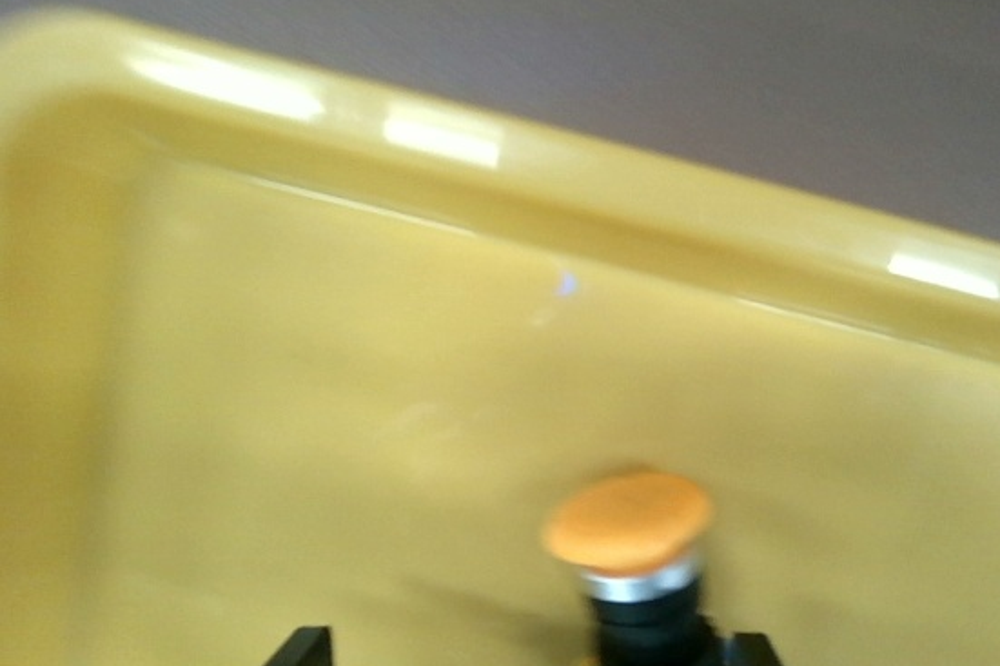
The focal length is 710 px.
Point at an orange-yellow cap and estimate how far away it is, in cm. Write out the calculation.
Pixel: (627, 525)
Edges: (544, 540), (712, 510)
Span in pixels = √((712 − 544)² + (540 − 510)²) = 171 px
Real span ≈ 4.0 cm
Depth = focal length × real span ÷ span in pixels = 710 × 4.0 ÷ 171 = 16.6 cm
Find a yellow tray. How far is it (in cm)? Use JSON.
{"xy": [333, 322], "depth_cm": 17.9}
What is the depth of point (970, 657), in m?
0.20
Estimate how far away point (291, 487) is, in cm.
18.7
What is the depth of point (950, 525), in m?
0.19
